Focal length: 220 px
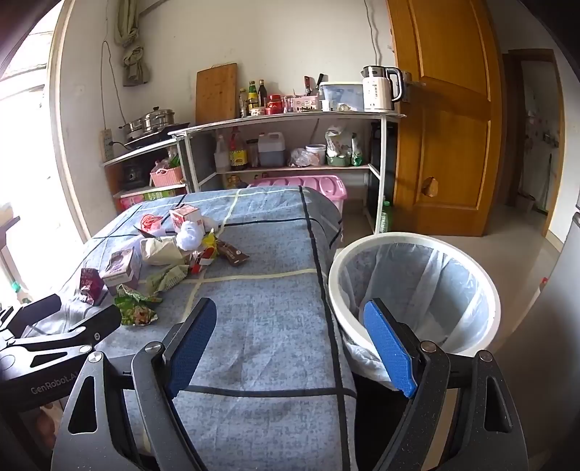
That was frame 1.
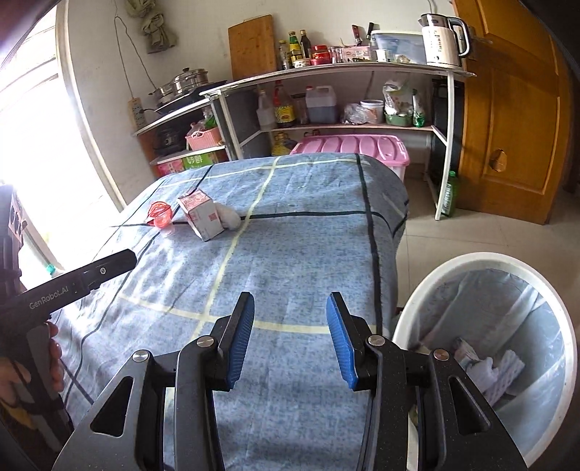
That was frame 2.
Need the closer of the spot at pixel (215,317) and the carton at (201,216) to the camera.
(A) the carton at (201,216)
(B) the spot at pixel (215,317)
B
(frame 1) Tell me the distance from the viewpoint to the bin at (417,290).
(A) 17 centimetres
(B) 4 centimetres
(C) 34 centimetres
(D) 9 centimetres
C
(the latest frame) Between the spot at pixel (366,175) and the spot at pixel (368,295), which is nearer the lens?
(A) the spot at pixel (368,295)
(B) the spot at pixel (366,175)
A
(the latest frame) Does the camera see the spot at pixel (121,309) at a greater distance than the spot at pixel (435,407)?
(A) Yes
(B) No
A
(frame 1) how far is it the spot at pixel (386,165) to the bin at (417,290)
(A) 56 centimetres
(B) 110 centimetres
B
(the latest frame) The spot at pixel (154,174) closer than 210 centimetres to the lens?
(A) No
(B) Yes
B
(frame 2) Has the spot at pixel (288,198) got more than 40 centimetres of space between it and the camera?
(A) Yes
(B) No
B
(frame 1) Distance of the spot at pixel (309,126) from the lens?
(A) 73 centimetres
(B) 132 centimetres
B
